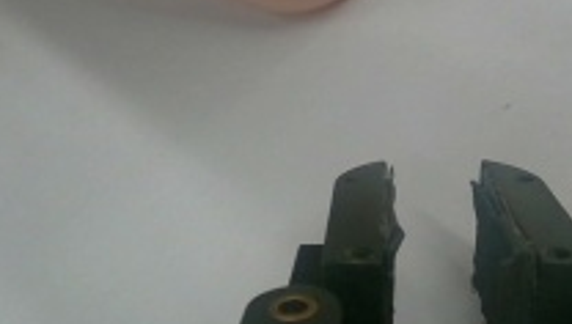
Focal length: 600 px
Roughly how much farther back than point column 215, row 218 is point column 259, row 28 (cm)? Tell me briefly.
Roughly 2.7cm.
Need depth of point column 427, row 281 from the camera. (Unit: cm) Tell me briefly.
Depth: 12.0cm.
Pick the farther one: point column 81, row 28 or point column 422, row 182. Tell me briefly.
point column 81, row 28
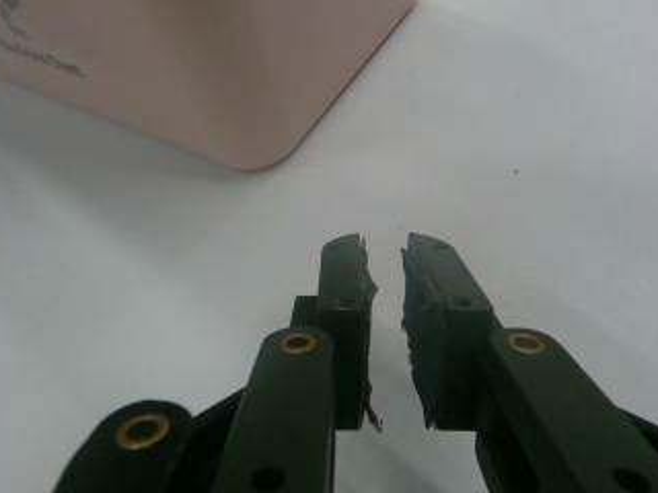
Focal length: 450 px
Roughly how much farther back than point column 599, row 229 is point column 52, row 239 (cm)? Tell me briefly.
Roughly 4.0cm.
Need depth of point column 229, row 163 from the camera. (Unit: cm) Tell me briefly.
Depth: 17.8cm.
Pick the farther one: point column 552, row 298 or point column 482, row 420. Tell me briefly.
point column 552, row 298
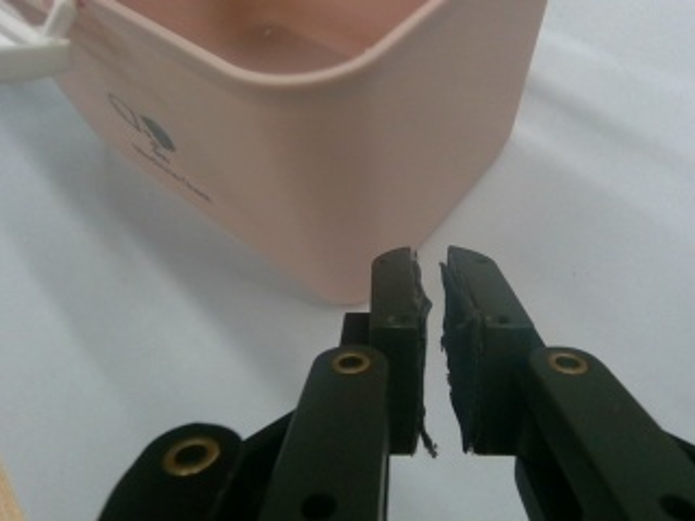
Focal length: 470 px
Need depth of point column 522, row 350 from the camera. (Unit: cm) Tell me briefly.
Depth: 7.3cm.
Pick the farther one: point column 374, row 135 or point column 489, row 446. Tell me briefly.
point column 374, row 135
